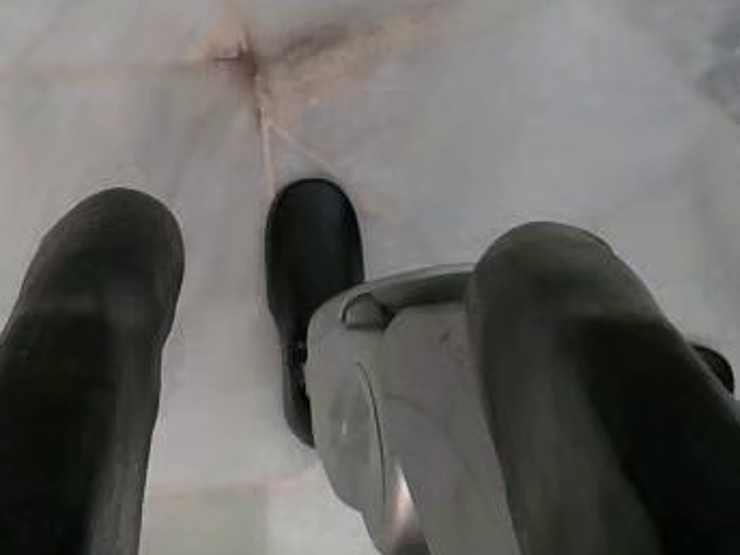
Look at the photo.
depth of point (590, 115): 66.9 centimetres.
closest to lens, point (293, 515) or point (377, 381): Point (377, 381).
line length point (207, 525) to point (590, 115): 42.0 centimetres.
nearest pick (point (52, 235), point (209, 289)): Point (52, 235).
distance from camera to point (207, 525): 65.7 centimetres.
